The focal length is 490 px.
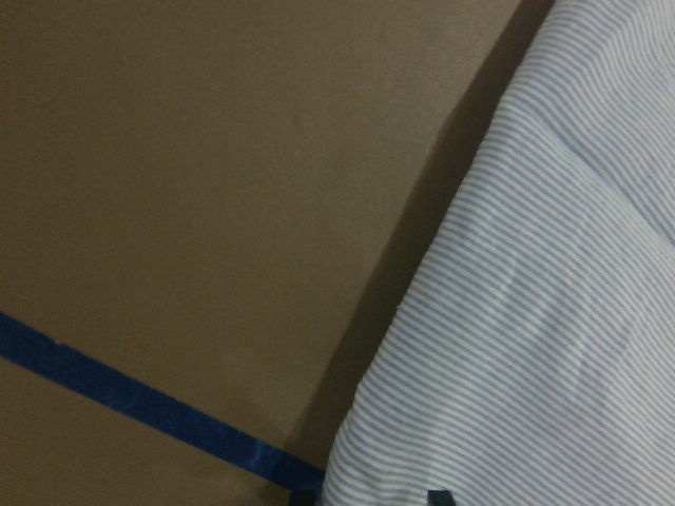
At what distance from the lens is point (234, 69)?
5.28 inches

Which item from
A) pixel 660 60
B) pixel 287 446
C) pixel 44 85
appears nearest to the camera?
pixel 44 85

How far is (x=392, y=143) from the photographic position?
6.01 inches

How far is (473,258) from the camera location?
151mm

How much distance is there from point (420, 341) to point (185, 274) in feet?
0.234

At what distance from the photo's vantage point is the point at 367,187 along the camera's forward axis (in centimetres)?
15.1

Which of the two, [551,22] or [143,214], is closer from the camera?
[143,214]

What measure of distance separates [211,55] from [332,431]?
0.385ft

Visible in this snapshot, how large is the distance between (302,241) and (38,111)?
75 mm

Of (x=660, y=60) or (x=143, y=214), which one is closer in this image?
(x=143, y=214)

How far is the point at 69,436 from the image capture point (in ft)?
0.427

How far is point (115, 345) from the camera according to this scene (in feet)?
0.432

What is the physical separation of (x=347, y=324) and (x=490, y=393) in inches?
2.05

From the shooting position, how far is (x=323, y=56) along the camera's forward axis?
0.142 meters

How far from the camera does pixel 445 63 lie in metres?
0.156

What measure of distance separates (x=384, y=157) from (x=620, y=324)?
10.4cm

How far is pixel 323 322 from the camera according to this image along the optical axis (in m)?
0.151

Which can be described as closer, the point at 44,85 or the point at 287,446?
the point at 44,85

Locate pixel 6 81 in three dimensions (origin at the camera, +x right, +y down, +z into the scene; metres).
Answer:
(-0.080, -0.042, 0.117)

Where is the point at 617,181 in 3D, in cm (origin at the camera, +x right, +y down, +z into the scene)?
(9.7, -2.6, 17.1)

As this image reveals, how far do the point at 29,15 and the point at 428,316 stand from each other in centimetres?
13.1

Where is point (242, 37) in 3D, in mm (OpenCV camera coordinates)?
(-26, -60, 134)

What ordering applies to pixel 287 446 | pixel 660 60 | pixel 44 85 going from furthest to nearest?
1. pixel 660 60
2. pixel 287 446
3. pixel 44 85
